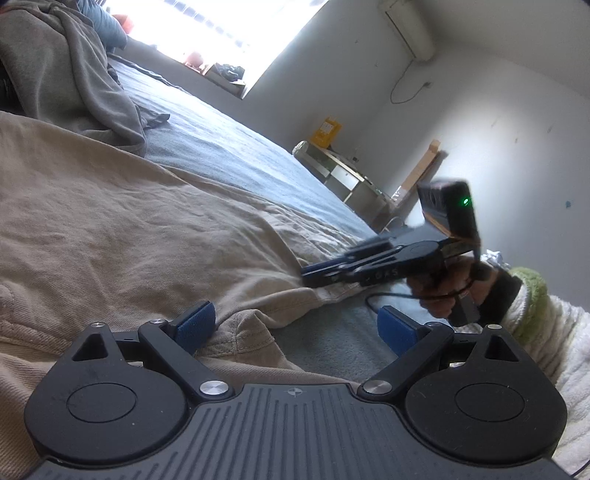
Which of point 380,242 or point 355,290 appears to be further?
point 355,290

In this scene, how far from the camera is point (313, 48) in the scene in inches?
71.11

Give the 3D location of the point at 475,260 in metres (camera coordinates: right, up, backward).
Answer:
(0.180, -0.017, -0.236)

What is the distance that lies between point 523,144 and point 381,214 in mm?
1323

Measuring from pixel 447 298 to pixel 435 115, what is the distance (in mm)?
2370

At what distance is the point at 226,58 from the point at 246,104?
0.669m

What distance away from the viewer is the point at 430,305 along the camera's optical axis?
0.827 feet

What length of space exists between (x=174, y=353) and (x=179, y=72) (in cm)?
210.2

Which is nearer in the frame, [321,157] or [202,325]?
[202,325]

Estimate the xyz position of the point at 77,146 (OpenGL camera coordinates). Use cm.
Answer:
(-18.3, 8.1, -16.6)

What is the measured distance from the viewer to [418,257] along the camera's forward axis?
0.718 feet

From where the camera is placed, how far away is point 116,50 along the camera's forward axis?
0.793m

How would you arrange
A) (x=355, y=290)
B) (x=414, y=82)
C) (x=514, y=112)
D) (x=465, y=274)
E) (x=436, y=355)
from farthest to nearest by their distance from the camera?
1. (x=414, y=82)
2. (x=514, y=112)
3. (x=355, y=290)
4. (x=465, y=274)
5. (x=436, y=355)

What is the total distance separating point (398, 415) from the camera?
0.162 ft

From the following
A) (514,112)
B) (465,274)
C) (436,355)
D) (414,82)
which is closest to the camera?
(436,355)

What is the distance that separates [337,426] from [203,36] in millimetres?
2687

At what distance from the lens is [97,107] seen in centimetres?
23.3

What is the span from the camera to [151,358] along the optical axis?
7.5 centimetres

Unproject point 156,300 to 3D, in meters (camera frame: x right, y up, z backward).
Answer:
(-0.072, -0.029, -0.127)

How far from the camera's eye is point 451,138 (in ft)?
6.180

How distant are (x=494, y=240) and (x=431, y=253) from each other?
1.831 meters

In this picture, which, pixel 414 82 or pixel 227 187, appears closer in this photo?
pixel 227 187

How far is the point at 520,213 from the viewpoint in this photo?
1447 millimetres
